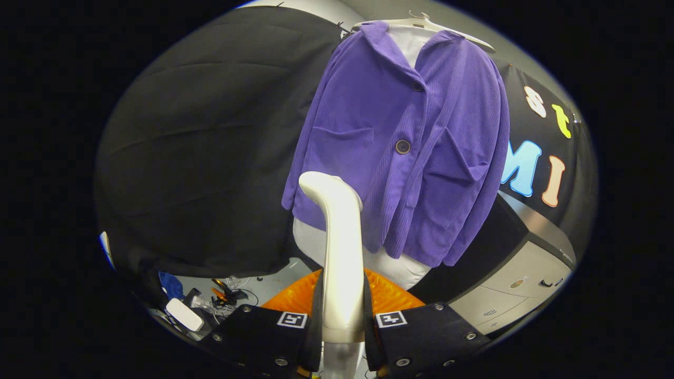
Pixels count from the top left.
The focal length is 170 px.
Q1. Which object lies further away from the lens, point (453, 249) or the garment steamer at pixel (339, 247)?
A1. Point (453, 249) lies farther out.

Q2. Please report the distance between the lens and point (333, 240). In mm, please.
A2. Depth: 127 mm.

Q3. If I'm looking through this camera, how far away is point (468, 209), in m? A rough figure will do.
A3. Roughly 0.21 m from the viewpoint.

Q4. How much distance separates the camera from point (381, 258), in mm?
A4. Approximately 274 mm.

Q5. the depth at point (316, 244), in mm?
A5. Depth: 349 mm.

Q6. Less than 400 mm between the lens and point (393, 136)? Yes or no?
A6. yes

